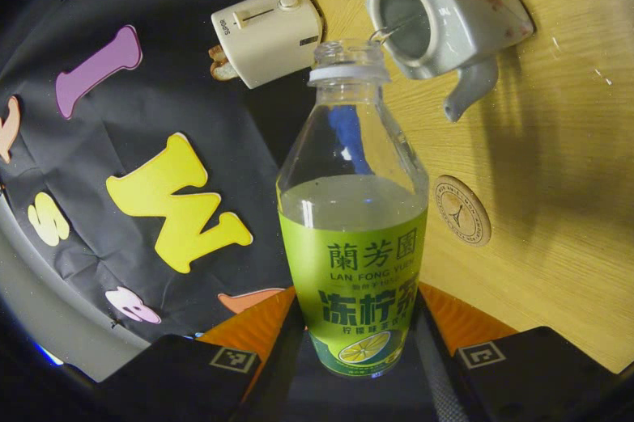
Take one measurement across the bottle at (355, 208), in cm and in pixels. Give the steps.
True size ≈ 5.4 cm
Edges: (278, 205), (426, 211)
Apparent size = √((426 - 278)² + (211 - 205)²) = 148 px
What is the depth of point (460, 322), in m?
0.091
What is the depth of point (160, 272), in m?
0.572
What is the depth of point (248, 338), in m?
0.081
